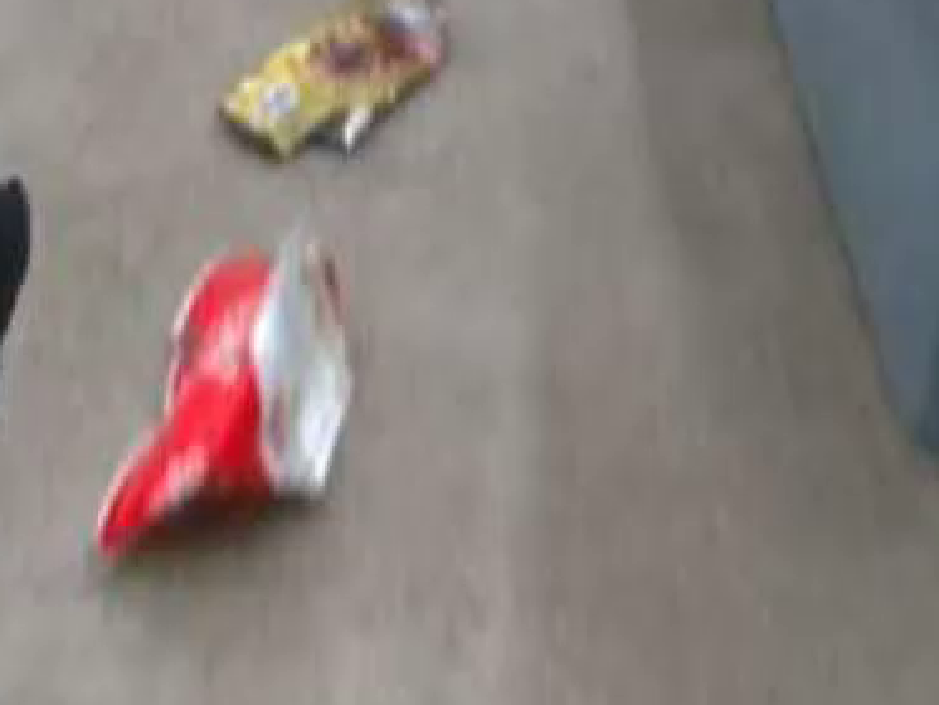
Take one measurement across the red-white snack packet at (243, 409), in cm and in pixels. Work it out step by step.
Physical size ≈ 7.9 cm
Opposite edges: (166, 379), (334, 445)
Apparent size = √((334 − 166)² + (445 − 379)²) = 180 px
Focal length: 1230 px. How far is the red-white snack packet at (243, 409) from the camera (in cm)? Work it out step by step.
Distance from the camera = focal length × physical size ÷ apparent size = 1230 × 7.9 ÷ 180 = 54.0 cm
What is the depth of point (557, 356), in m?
0.64
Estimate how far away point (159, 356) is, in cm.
60.7
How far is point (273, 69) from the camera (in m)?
0.77
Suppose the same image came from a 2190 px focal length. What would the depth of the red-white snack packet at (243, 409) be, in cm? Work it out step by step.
Distance from the camera = focal length × physical size ÷ apparent size = 2190 × 7.9 ÷ 180 = 96.1 cm
